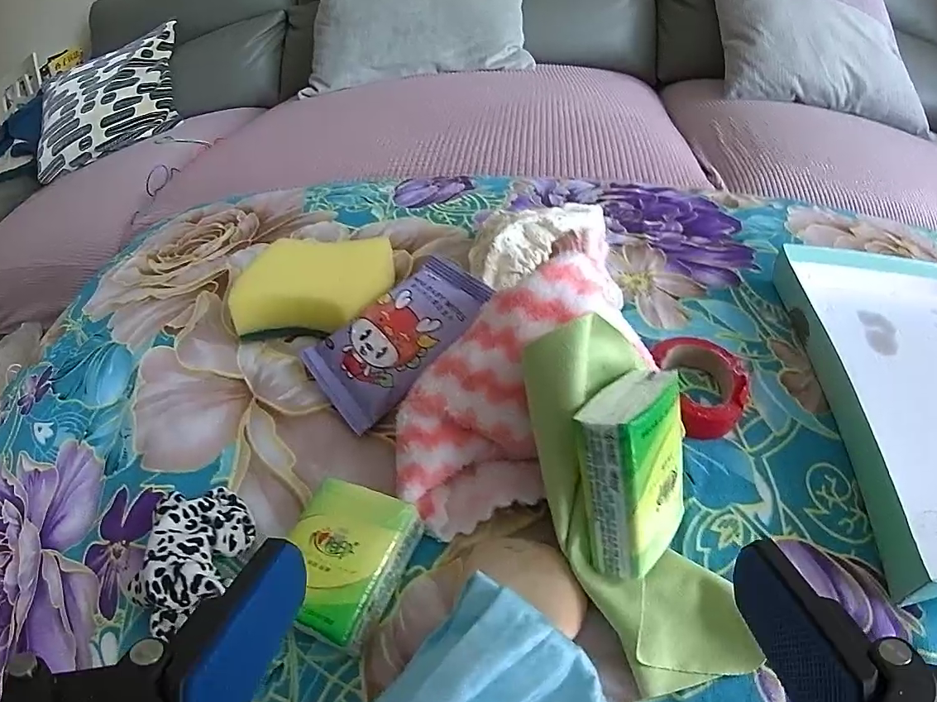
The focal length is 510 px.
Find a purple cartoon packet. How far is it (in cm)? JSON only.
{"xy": [369, 365], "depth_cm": 24.5}
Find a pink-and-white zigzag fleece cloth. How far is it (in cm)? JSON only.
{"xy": [466, 455], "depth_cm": 20.6}
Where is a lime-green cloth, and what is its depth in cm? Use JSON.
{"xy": [681, 630], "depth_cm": 16.7}
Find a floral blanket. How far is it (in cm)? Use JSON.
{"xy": [144, 398], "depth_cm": 25.6}
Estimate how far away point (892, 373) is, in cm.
24.6
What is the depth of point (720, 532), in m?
0.199
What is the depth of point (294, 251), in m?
0.293
